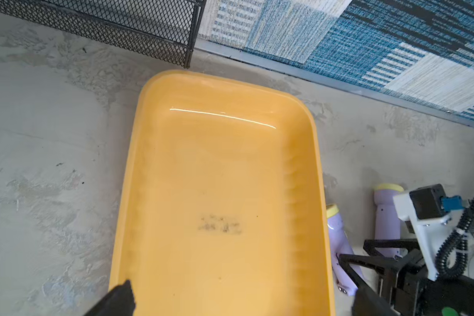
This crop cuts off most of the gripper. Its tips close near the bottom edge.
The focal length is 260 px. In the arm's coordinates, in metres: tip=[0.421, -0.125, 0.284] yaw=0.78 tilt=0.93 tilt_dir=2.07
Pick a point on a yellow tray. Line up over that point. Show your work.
Yellow tray: at (222, 247)
Spot straight below the gripper: (174, 283)
Error right in the picture ≈ 0.058 m
Error up in the picture ≈ 0.041 m
Picture right, in the arm's axes = (cos(yaw), sin(yaw)) = (cos(0.78), sin(0.78)) = (0.711, 0.703)
Picture up, in the arm's axes = (-sin(yaw), cos(yaw)) = (-0.703, 0.711)
Move = error right × picture right + error up × picture up = 0.058 × (0.711, 0.703) + 0.041 × (-0.703, 0.711) = (0.012, 0.070) m
New position = tip + move = (0.421, -0.125) + (0.012, 0.070) = (0.433, -0.055) m
Distance to move = √(0.012² + 0.070²) = 0.071 m
Lined up before the move (within 0.02 m)? 0.071 ≥ 0.02, so no
